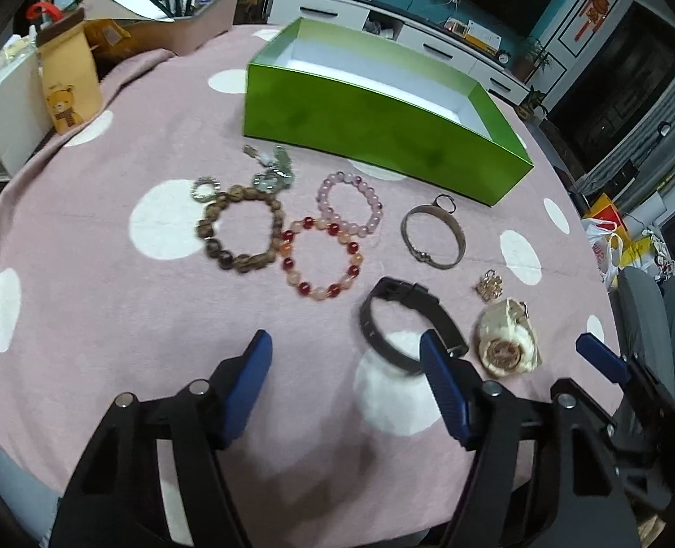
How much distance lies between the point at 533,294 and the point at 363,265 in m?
0.194

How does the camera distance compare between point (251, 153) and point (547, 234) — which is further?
point (547, 234)

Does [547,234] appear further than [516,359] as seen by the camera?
Yes

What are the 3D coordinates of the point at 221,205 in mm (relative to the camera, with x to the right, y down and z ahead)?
(-81, -47, 176)

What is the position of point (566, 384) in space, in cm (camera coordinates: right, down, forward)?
(13.0, 6.6, 10.7)

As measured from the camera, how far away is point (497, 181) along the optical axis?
0.235 metres

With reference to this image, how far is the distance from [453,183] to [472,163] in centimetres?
3.2

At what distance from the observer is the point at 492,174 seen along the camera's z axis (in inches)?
8.91

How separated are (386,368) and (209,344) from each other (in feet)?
0.355

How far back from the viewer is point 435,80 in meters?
0.309

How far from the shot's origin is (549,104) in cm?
173.0

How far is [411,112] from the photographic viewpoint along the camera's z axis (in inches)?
7.16

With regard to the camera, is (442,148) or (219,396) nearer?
(219,396)

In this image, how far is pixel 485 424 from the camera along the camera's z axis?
6.3cm

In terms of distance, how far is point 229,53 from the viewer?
281 millimetres

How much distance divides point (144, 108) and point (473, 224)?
36.9 centimetres

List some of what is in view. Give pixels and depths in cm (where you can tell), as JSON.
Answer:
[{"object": "empty green box", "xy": [381, 131], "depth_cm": 20.3}, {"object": "pink bead bracelet", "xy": [349, 202]}, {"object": "red bead bracelet", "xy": [319, 257]}, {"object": "black watch", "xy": [407, 323], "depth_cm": 18.2}, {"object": "brown bead bracelet", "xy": [240, 229]}, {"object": "bear-print bottle", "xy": [69, 90]}]

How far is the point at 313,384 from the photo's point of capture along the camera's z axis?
0.492 ft
